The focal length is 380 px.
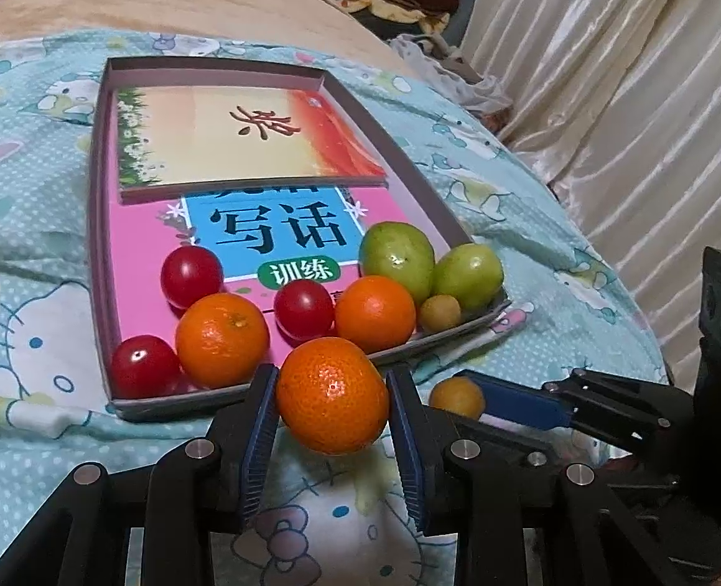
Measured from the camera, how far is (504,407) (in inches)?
6.46

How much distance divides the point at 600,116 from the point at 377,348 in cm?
150.4

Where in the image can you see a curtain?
(656,69)

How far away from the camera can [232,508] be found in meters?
0.065

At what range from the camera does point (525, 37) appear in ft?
4.333

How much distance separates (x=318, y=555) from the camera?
0.137 m

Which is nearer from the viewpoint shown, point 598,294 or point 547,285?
point 547,285

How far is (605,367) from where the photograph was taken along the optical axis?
0.996 ft

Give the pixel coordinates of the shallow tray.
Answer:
[99, 225]

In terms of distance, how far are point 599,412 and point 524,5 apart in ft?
6.084

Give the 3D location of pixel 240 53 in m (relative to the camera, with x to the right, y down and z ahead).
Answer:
(-0.135, -0.275, 0.364)

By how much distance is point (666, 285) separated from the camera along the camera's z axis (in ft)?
3.667

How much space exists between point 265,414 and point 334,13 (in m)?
0.890

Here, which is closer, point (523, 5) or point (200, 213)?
point (200, 213)

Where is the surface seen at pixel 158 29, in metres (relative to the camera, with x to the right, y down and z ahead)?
(-0.250, -0.330, 0.348)

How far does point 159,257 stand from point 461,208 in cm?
23.7

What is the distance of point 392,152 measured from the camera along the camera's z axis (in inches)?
11.95

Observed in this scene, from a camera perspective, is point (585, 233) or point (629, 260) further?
point (585, 233)

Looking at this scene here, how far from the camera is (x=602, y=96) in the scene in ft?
3.577
